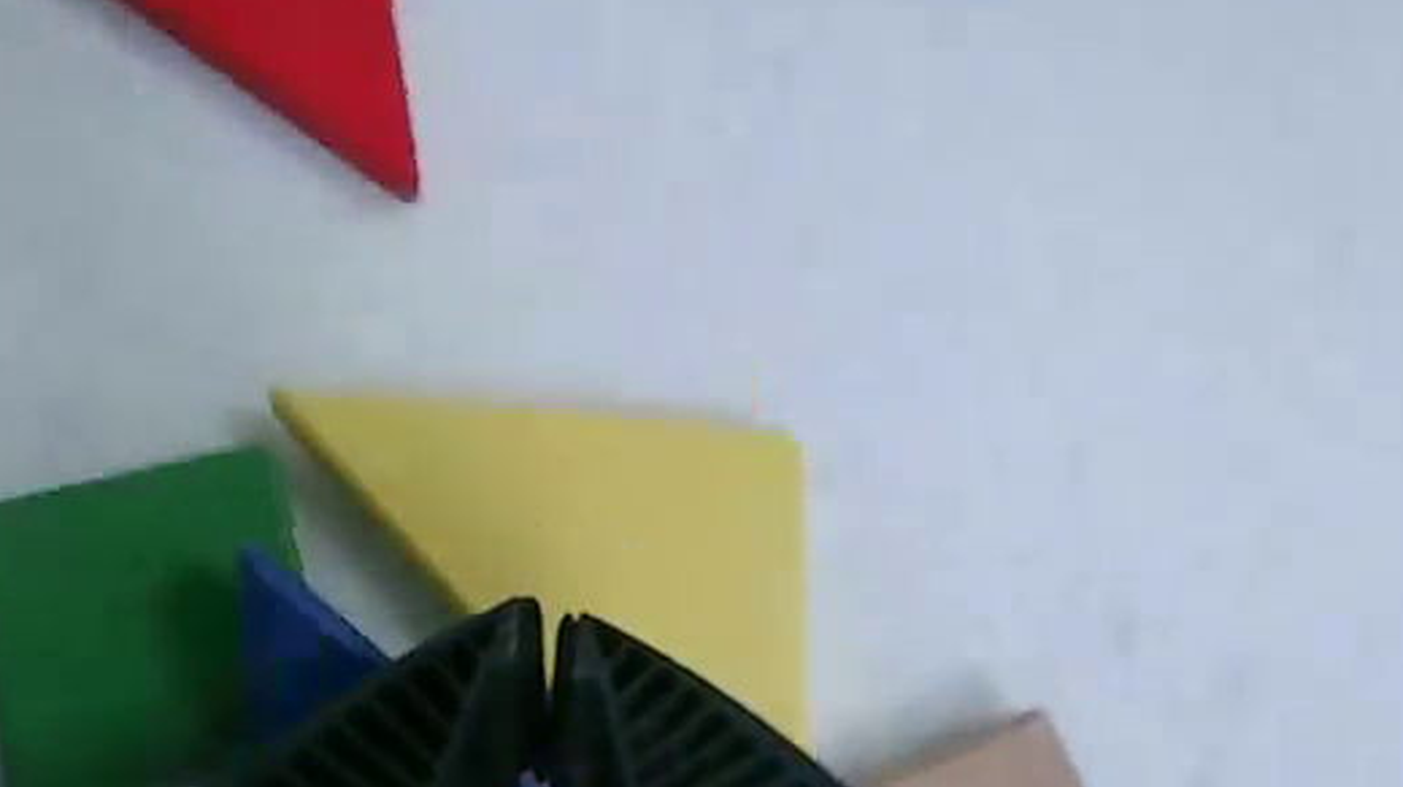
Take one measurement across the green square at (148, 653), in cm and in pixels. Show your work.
Actual size ≈ 3.5 cm
Edge pixels: (110, 477), (176, 775)
Size in pixels = √((176 − 110)² + (775 − 477)²) = 305 px
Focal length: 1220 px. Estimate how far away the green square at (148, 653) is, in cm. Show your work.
Distance from the camera = focal length × actual size / size in pixels = 1220 × 3.5 / 305 = 14.0 cm
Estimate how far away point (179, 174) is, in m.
0.160
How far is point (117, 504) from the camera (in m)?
0.141
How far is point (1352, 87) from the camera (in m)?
0.204
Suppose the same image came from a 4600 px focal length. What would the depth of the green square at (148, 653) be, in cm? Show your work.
Distance from the camera = focal length × actual size / size in pixels = 4600 × 3.5 / 305 = 52.8 cm
